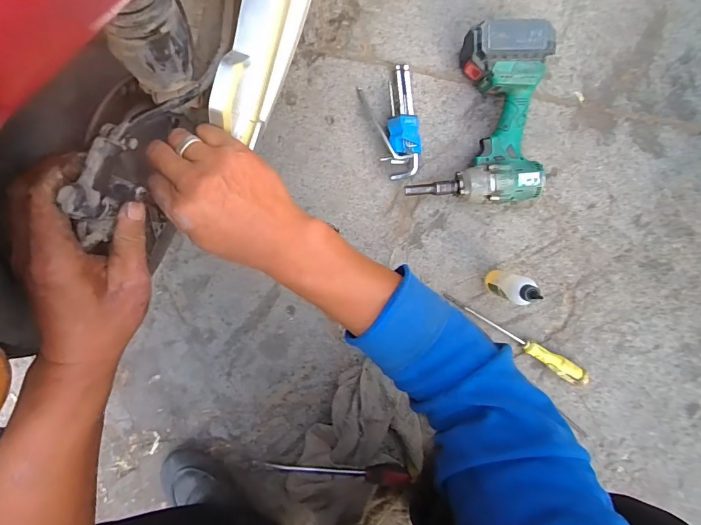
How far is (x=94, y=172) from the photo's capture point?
260mm

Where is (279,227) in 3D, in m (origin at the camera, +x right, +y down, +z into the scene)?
(-0.058, -0.029, 0.321)

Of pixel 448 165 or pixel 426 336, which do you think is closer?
pixel 426 336

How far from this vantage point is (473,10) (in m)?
0.61

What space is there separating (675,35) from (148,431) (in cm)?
104.9

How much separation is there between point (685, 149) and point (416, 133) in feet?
1.43

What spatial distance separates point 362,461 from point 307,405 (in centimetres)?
13.1

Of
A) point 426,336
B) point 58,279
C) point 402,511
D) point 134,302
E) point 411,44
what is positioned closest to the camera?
point 58,279

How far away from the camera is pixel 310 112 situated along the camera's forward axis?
0.61 m

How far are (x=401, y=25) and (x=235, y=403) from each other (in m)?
0.66

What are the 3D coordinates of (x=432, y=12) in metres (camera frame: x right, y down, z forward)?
(0.126, -0.384, 0.605)

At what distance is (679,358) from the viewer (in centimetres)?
67.0

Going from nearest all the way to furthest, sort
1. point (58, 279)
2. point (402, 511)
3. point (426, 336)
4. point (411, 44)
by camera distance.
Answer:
1. point (58, 279)
2. point (426, 336)
3. point (411, 44)
4. point (402, 511)

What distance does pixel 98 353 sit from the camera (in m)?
0.28

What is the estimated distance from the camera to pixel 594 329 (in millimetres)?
649

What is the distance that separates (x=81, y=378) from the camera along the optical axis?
271 millimetres

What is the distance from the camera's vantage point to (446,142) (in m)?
0.62

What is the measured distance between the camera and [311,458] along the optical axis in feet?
2.12

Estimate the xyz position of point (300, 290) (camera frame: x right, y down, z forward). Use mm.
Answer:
(-41, 23, 327)

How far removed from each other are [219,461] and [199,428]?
0.211 feet

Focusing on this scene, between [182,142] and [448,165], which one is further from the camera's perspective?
[448,165]

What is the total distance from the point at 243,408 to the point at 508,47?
67.5cm

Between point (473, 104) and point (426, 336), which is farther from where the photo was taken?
point (473, 104)
